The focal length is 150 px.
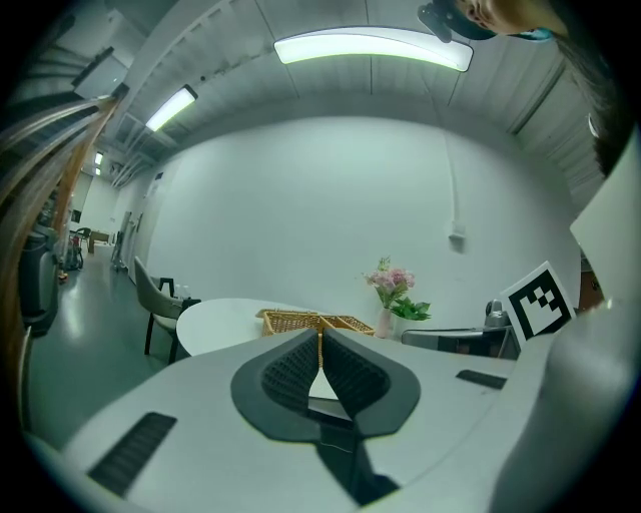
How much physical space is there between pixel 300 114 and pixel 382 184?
1.074 m

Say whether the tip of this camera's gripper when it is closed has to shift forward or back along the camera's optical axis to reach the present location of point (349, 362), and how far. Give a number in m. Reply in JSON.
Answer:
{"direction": "back", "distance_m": 0.034}

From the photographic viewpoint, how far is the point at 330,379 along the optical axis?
0.300 ft

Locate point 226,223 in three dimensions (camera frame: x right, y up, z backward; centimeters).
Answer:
(-73.2, 24.9, -108.1)

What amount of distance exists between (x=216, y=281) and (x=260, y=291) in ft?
1.392

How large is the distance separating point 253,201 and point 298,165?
42.4cm

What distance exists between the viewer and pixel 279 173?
3.376 ft

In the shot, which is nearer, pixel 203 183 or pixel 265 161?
pixel 265 161

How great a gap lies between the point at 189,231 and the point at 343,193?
4.732ft

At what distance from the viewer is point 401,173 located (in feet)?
2.718

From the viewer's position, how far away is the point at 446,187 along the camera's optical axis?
2.472 ft

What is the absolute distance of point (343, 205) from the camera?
2.889ft

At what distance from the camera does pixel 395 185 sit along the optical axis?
2.713 feet

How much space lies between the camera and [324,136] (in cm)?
100.0

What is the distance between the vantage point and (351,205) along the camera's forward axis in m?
0.870

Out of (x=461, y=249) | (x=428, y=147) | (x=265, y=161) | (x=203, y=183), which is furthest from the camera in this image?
(x=203, y=183)

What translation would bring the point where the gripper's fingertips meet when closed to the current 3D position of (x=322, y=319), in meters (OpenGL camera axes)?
(0.000, -0.147, -0.344)

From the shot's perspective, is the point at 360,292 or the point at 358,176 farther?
the point at 358,176

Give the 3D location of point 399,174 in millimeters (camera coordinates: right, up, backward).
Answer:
(503, 510, -830)

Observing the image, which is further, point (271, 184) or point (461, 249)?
point (271, 184)

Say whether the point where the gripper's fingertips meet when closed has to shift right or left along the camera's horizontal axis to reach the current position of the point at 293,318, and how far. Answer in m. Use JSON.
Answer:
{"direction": "left", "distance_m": 0.085}

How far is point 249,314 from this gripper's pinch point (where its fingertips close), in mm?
552

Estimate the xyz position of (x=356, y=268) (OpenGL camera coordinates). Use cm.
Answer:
(20.1, -7.0, -81.7)

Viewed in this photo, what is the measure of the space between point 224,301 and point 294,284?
1.304 ft

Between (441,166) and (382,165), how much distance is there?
422 millimetres

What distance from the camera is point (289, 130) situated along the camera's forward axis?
1095 mm

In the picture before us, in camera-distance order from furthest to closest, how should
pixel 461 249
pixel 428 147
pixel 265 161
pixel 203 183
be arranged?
pixel 203 183
pixel 265 161
pixel 428 147
pixel 461 249
